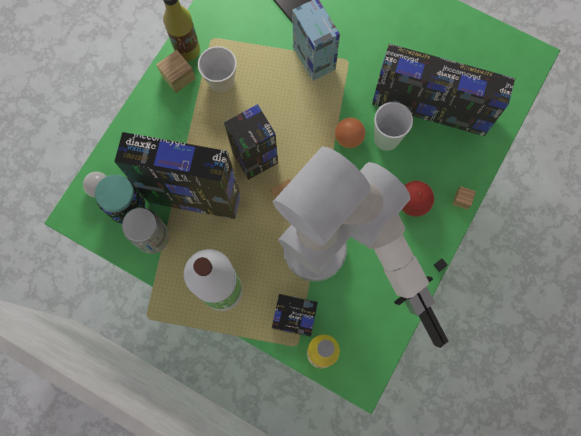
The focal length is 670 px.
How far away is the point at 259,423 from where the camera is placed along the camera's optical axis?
1952mm

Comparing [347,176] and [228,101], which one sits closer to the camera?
[347,176]

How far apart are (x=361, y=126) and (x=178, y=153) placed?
17.53 inches

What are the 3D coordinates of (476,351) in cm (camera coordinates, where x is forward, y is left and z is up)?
(199.4, -55.0, -39.4)

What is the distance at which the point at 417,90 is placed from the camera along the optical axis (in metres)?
1.40

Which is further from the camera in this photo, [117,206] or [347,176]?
[117,206]

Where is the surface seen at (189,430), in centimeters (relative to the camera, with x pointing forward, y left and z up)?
(123.0, 18.5, -38.8)

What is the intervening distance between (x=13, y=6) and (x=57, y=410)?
134.0 centimetres

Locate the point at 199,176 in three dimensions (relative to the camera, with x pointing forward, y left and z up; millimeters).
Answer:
(1192, 162, 73)

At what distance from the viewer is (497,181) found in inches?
83.34

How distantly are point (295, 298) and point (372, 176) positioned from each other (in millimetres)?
355

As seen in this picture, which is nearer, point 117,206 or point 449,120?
point 117,206

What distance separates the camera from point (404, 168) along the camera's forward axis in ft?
4.90

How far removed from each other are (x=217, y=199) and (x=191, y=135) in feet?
0.84

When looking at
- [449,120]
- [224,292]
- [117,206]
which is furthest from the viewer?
[449,120]

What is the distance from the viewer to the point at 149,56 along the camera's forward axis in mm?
2230

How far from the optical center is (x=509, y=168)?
212.6 cm

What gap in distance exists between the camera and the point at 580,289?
2.03m

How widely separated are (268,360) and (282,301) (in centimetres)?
64.8

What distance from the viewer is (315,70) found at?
1.50 m

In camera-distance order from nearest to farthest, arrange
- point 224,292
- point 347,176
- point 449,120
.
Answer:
point 347,176, point 224,292, point 449,120

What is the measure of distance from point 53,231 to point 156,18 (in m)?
0.79

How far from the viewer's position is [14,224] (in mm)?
2100
